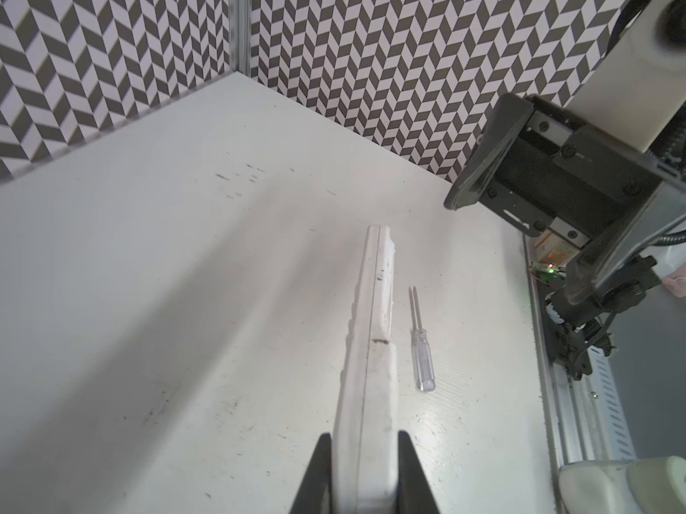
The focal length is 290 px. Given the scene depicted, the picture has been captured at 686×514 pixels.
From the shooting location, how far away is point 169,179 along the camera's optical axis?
0.43 metres

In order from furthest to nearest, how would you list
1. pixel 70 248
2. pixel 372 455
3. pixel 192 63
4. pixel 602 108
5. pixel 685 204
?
pixel 192 63
pixel 70 248
pixel 602 108
pixel 685 204
pixel 372 455

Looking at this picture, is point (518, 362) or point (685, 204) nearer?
point (685, 204)

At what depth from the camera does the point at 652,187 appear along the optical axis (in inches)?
5.88

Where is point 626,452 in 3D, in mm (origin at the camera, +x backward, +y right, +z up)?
(-352, 375, -240)

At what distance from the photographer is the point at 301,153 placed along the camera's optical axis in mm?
568

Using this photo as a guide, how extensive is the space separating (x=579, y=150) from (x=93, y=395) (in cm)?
39.7

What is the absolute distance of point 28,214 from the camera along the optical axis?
0.34 metres

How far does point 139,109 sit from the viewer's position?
51.2 centimetres

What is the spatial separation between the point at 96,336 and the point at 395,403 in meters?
0.33

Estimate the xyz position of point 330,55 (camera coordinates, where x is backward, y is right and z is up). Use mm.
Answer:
(-665, -22, 398)

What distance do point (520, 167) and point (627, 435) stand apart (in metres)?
0.43

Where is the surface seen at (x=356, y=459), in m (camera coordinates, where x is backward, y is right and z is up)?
(-0.064, 0.003, -0.043)

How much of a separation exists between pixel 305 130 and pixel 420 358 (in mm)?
479

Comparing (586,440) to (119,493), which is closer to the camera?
(119,493)

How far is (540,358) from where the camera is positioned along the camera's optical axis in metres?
0.42

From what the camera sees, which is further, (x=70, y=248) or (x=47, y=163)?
(x=47, y=163)

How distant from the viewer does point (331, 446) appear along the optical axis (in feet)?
0.23

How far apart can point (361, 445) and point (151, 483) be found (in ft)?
0.84

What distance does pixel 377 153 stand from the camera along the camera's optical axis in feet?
2.15

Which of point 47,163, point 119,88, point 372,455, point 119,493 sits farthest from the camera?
point 119,88

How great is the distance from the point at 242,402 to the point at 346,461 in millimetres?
251

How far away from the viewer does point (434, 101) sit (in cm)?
65.4
